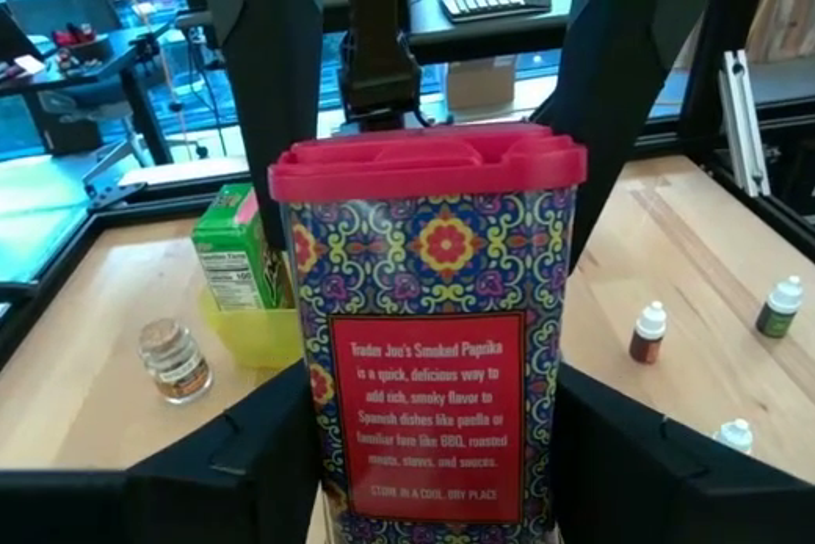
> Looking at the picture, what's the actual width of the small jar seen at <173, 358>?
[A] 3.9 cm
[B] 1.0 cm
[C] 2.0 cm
[A] 3.9 cm
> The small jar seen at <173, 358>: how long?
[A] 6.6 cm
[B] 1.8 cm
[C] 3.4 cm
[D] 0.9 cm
[A] 6.6 cm
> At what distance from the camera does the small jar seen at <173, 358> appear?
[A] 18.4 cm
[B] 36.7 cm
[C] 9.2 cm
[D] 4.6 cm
[B] 36.7 cm
